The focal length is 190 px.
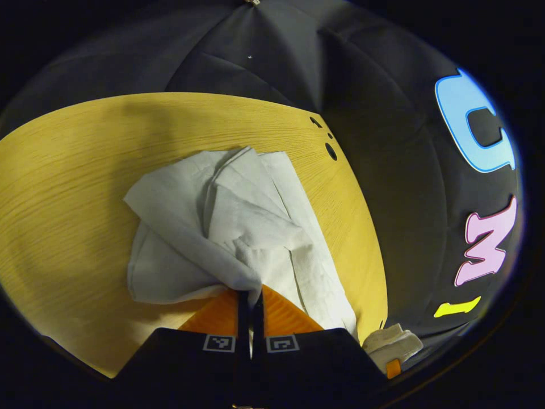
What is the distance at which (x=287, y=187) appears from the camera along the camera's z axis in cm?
21.8

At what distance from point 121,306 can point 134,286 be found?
2.3 centimetres

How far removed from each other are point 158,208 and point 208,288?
73 mm

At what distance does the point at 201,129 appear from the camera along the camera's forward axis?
0.555 ft

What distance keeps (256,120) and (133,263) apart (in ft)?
0.824

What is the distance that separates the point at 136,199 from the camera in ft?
0.329

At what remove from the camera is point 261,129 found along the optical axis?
0.787ft

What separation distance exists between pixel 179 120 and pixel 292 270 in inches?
8.40

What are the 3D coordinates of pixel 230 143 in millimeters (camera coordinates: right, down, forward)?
(-44, -77, 186)

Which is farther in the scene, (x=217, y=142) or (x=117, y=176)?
(x=217, y=142)

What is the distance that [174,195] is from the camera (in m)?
0.118

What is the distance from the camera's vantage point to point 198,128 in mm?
167

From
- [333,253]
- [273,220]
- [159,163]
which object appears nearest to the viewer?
[159,163]

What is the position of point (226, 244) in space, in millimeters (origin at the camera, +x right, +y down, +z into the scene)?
(-35, 35, 132)

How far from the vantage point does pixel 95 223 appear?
0.256 feet

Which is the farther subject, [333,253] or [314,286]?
[333,253]

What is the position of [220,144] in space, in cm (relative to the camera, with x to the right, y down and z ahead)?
(-5.3, -7.2, 17.5)

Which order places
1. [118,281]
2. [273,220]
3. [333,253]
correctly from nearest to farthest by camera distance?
[118,281]
[273,220]
[333,253]

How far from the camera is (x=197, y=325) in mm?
67

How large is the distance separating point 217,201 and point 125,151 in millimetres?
95

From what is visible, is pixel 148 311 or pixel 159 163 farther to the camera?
pixel 159 163

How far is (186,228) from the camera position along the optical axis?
11.5 cm

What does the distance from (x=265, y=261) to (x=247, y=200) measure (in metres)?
0.064
